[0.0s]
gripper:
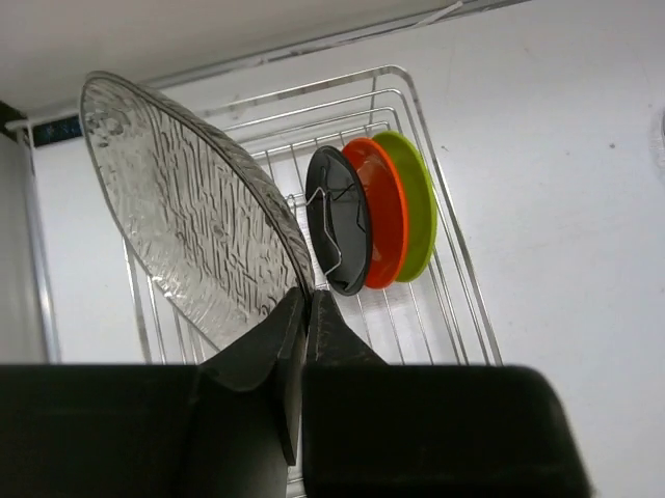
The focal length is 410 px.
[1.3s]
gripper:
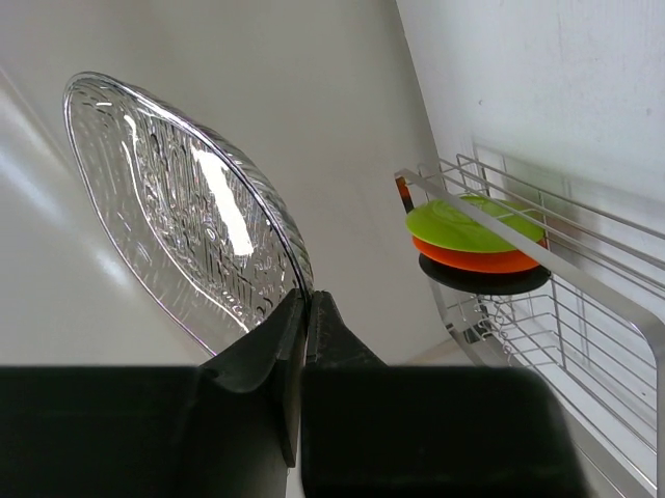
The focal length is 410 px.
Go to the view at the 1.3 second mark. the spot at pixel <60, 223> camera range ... 24 inches
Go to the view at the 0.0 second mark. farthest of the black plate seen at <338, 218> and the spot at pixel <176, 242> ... the black plate seen at <338, 218>
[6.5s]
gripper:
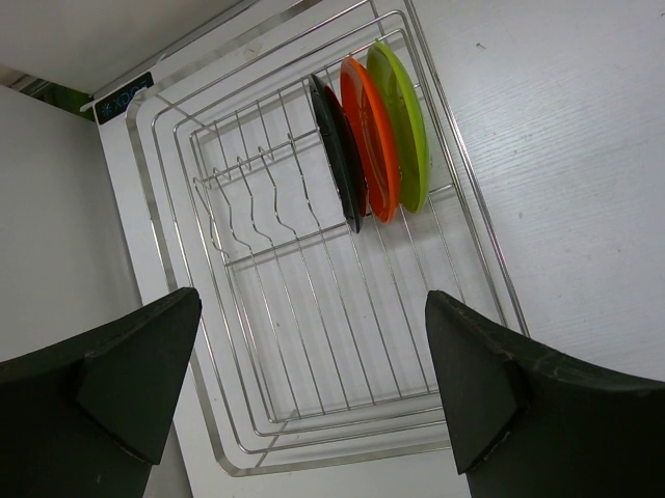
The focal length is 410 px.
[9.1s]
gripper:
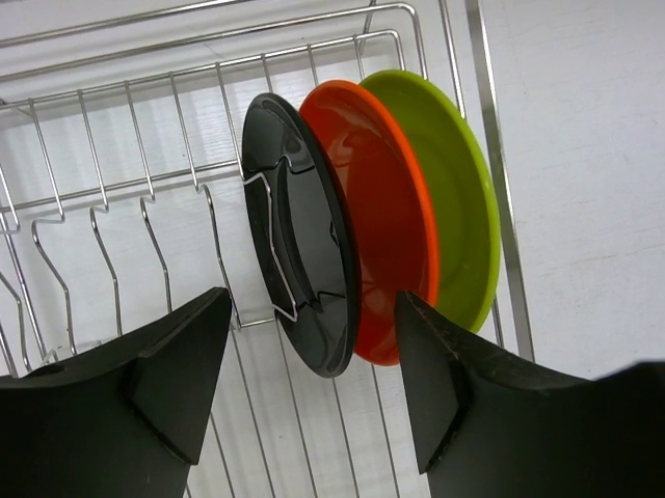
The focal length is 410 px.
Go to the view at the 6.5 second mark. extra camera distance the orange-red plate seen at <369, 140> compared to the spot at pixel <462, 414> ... 9 inches
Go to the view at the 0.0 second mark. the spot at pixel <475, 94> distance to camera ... 20 inches
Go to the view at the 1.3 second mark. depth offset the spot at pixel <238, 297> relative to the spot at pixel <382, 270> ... -23 inches
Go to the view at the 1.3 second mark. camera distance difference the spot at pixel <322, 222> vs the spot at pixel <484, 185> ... 5 inches
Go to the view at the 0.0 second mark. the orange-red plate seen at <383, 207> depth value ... 15 inches
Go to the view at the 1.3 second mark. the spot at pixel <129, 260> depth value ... 9 inches
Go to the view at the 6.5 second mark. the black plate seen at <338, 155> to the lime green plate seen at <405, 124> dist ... 2 inches
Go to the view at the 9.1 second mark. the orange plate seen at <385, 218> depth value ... 7 inches
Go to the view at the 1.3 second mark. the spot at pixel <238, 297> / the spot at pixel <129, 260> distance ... 3 inches
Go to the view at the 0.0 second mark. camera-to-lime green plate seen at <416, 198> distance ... 14 inches
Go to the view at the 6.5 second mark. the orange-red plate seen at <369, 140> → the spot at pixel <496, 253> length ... 7 inches
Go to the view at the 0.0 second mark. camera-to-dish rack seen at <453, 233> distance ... 19 inches
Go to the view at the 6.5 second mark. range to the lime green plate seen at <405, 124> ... 12 inches
